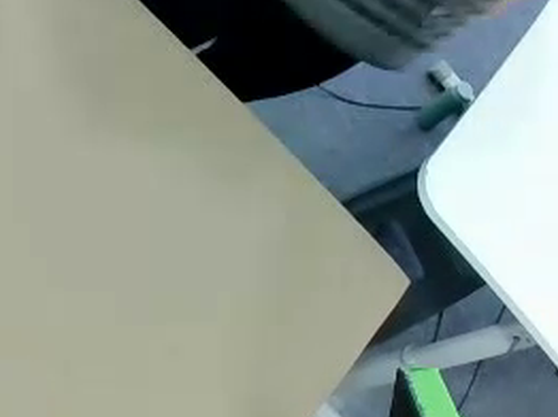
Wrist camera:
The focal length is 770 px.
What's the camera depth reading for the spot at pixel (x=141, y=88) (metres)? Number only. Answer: 0.714
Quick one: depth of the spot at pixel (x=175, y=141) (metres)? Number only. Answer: 0.713
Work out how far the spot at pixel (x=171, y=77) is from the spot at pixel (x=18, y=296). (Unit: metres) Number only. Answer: 0.263
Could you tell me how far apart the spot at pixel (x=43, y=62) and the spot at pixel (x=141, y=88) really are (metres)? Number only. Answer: 0.096
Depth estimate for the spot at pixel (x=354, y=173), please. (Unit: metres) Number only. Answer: 1.884
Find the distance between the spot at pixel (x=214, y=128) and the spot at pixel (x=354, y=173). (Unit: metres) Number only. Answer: 1.174
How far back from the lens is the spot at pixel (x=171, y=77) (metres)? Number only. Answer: 0.734
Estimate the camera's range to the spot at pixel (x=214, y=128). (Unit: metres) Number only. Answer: 0.736
